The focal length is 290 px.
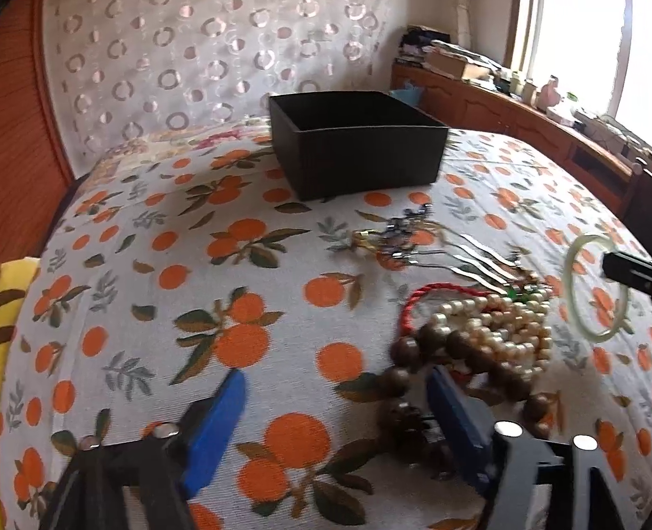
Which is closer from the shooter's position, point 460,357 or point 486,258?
point 460,357

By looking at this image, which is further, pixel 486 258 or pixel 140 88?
pixel 140 88

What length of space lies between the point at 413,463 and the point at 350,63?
7.465ft

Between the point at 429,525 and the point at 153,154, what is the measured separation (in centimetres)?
127.8

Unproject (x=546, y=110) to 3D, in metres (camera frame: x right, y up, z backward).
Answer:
(1.154, 0.872, -1.078)

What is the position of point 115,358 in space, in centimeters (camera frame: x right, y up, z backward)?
(-11.6, -4.7, -12.3)

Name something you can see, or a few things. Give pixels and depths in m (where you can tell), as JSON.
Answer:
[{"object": "red cord", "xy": [414, 299]}, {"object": "brown wooden beads", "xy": [438, 347], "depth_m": 0.119}, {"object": "white pearl strand", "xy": [505, 323]}]

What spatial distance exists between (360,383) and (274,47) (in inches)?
83.55

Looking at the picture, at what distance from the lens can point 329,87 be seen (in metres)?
1.86

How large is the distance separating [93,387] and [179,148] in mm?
1148

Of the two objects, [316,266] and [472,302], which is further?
[316,266]

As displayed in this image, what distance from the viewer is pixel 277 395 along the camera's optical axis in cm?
11.7

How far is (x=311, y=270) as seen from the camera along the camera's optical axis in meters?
0.17

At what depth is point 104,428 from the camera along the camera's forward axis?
0.10 meters

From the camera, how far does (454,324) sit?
142 mm

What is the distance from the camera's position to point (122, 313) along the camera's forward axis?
0.473ft

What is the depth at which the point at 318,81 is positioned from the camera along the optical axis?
1809 mm

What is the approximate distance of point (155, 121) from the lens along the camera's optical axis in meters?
1.59
